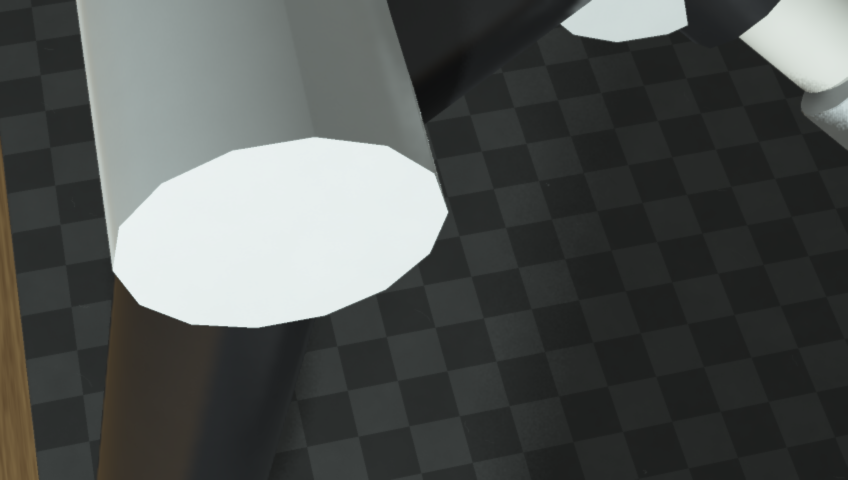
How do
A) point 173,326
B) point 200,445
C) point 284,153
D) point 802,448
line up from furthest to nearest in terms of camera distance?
1. point 802,448
2. point 200,445
3. point 173,326
4. point 284,153

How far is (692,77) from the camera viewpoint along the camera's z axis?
3.622ft

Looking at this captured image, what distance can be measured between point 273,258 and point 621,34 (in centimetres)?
21.3

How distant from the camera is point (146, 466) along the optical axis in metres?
0.552

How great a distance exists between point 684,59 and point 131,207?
0.790 metres

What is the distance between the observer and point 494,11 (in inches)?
17.87

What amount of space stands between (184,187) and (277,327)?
109 millimetres

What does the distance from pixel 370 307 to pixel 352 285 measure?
1.844ft

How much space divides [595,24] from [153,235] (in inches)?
9.12

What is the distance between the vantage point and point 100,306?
985 mm

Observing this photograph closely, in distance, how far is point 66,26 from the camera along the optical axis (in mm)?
1108

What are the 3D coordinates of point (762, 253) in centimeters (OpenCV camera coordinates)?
(22.8, 0.9, 102.5)

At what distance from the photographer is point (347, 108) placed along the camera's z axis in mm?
378

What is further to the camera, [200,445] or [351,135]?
[200,445]

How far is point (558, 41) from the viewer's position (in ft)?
3.666

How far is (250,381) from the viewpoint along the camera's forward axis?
0.498 meters

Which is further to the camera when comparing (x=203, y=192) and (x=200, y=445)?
(x=200, y=445)

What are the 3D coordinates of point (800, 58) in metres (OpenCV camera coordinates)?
(0.144, -0.069, 0.583)

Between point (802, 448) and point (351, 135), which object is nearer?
point (351, 135)

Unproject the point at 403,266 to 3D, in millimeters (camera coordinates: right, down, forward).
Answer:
(-6, 7, 428)

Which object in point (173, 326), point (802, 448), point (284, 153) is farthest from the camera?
point (802, 448)

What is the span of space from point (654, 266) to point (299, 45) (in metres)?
0.663

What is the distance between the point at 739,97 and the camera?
1.096m
